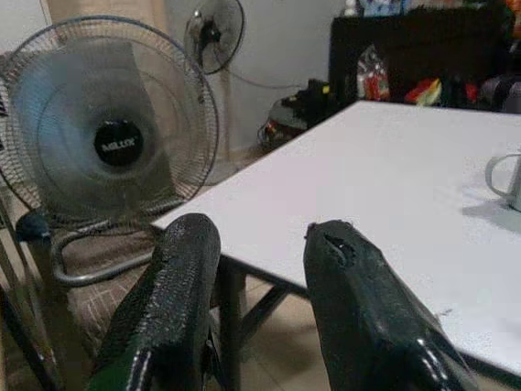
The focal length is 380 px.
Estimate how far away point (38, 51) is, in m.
0.673
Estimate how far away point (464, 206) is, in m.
0.440
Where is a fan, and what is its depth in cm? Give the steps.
Position in the image: (104, 126)
Opposite edges: (6, 181), (195, 64)
Apparent size = sqrt((195 - 6)^2 + (181 - 64)^2) = 222 px
True size: about 43.7 cm
Distance from the camera = focal length * true size / apparent size = 380 * 43.7 / 222 = 74.8 cm
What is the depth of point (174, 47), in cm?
74.6
